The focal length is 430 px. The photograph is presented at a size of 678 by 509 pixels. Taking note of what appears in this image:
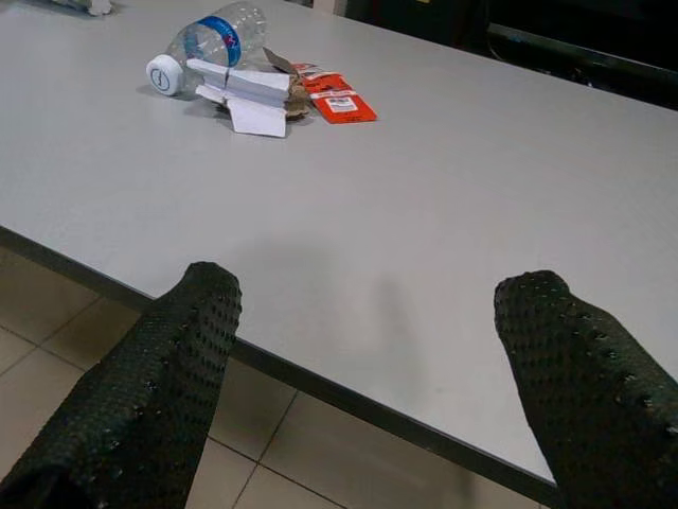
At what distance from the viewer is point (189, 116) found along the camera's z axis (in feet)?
1.246

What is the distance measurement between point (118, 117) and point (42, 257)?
0.171m

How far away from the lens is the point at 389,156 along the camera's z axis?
1.268ft

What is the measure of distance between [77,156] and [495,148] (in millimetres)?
377

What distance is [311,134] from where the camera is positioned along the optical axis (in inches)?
15.47

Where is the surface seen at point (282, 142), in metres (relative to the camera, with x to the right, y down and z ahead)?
(-0.051, -0.091, 0.370)

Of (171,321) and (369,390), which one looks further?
(369,390)

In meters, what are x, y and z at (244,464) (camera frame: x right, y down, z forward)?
(-0.197, 0.442, 0.860)

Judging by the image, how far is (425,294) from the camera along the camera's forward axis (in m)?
0.252

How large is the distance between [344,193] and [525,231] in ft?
0.464

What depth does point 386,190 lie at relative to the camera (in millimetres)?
339

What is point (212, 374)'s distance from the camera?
0.082 meters

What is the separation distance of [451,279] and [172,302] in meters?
0.215

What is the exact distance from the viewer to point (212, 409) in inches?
3.26

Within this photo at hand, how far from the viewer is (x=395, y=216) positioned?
0.311m

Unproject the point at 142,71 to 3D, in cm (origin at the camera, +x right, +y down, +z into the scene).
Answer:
(-20.6, -18.2, 44.0)

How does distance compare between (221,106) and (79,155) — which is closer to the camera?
(79,155)

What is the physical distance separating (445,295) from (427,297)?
12 mm

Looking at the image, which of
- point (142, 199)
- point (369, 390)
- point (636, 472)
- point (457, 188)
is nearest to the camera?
point (636, 472)

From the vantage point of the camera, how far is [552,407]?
0.078 meters

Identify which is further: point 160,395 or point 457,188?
point 457,188

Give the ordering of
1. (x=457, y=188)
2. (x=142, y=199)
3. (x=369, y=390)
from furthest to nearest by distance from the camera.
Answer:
(x=457, y=188), (x=142, y=199), (x=369, y=390)

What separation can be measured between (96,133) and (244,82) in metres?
0.130
